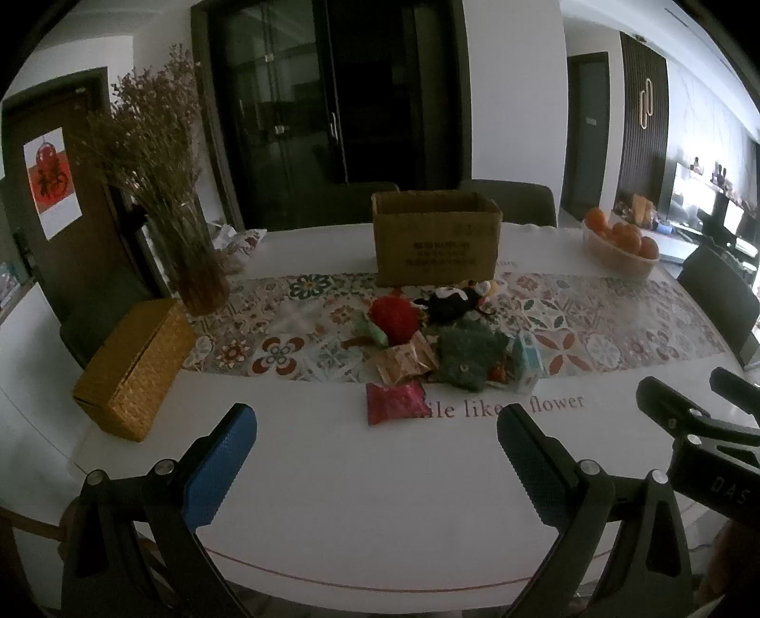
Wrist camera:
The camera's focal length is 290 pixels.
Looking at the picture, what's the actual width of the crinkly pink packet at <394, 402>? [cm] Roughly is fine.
About 4cm.
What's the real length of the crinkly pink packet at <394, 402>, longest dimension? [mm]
Roughly 75mm at its longest.
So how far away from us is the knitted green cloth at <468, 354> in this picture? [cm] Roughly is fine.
I'd estimate 38cm.
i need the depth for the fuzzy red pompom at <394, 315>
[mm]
The fuzzy red pompom at <394, 315> sits about 423mm away.
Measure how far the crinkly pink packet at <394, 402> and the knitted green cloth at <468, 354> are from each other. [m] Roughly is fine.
Just about 0.12m.
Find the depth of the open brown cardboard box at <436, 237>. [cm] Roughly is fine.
It's about 50cm away.
